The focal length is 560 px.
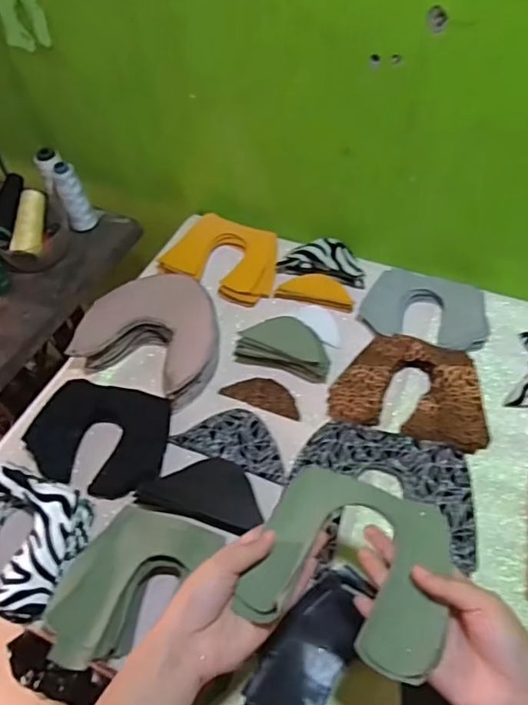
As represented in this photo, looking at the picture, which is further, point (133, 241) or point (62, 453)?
point (133, 241)

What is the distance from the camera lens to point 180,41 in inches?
27.53

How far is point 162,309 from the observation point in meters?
0.742

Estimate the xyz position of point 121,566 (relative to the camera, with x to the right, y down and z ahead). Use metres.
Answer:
(-0.135, 0.202, 0.532)

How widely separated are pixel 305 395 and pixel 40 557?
13.31 inches

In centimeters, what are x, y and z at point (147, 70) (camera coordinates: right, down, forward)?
(-15.8, -38.4, 76.0)

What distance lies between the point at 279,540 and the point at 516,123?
0.484 m

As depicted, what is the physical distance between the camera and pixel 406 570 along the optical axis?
413 mm

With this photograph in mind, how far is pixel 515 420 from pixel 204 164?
557 millimetres

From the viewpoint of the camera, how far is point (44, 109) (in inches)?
34.91

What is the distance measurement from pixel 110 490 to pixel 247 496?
158 millimetres

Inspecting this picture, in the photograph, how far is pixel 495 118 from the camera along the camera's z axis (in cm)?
58.7

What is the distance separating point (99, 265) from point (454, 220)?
1.742 ft

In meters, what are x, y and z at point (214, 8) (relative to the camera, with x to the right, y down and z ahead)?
(-0.057, -0.401, 0.649)

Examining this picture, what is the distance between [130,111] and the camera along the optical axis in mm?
834

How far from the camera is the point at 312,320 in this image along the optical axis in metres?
0.770

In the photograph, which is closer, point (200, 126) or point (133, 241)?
point (200, 126)

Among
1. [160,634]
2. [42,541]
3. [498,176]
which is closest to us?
[160,634]

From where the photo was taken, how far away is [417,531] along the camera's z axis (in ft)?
1.419

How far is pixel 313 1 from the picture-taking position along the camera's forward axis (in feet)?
1.959

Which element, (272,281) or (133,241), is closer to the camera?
(272,281)

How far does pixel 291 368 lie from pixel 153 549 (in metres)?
0.276

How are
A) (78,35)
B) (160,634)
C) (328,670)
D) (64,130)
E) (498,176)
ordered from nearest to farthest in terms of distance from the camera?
(160,634) < (328,670) < (498,176) < (78,35) < (64,130)
